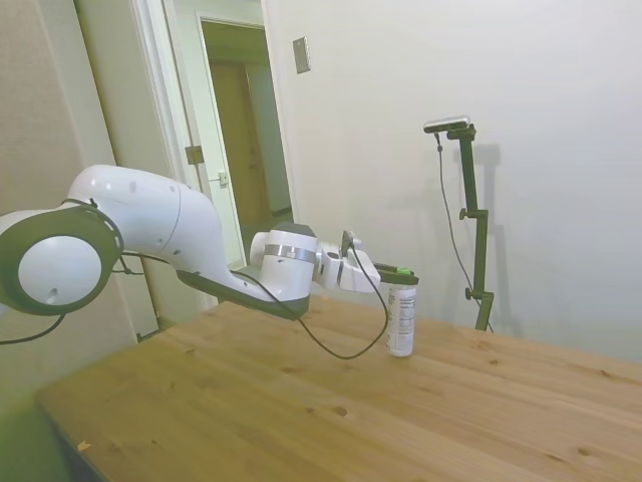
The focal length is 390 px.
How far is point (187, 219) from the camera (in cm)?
54.4
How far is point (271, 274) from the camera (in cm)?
69.6
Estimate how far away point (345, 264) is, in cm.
75.3
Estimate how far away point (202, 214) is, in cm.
56.4
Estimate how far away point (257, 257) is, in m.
0.781
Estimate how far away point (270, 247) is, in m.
0.712
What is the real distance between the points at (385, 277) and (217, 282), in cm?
36.1
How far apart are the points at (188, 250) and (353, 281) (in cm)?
31.8
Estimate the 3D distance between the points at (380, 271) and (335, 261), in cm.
11.6
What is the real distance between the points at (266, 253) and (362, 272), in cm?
18.3
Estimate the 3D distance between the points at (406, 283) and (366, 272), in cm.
13.1
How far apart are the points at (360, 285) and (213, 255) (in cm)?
29.1
